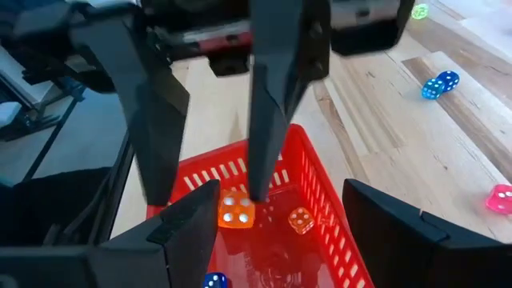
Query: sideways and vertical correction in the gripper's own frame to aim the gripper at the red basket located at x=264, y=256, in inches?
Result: Go 0.3 inches to the left and 3.3 inches down.
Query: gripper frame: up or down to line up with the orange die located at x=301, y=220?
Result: In the gripper's own frame, pointing straight at the orange die located at x=301, y=220 requires the gripper to move down.
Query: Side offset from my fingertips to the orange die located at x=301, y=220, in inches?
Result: Should be 0.7 inches to the right.
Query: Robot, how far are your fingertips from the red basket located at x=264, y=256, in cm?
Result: 9.7 centimetres, roughly.
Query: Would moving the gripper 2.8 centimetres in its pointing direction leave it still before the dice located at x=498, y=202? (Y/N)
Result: Y
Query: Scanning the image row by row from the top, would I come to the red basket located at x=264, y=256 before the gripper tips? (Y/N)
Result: N.
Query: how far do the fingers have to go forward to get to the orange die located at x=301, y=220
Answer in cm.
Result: Close to 5.9 centimetres.
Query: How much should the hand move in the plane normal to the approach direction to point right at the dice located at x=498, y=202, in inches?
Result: The in-plane displacement from the gripper axis to the dice located at x=498, y=202 amounts to 5.6 inches to the right and 1.5 inches down.
